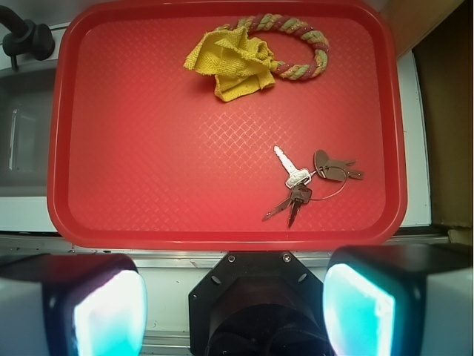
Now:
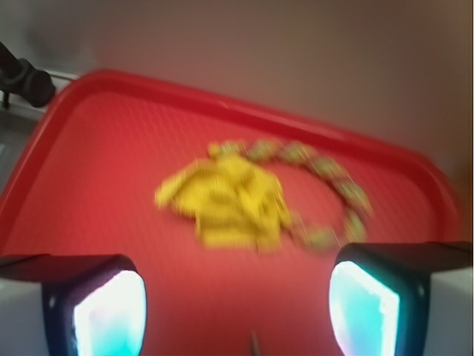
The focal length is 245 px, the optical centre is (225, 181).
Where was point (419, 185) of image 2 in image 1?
[358, 20]
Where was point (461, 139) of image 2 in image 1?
out of view
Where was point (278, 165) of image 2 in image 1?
[258, 33]
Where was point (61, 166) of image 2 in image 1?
[91, 90]
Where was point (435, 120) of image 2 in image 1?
out of view
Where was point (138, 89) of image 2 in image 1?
[129, 11]
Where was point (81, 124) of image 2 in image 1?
[93, 54]
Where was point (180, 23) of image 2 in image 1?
out of view
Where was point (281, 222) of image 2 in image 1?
[271, 70]
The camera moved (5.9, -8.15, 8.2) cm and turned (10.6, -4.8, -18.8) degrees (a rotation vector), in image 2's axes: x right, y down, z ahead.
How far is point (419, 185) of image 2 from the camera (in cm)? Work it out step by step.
In image 1: (358, 20)
Lens distortion: too large to triangulate
Depth by eye ~ 20.8 cm
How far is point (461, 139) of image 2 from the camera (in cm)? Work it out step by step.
In image 1: out of view, so can't triangulate
Depth by eye ~ 18.7 cm
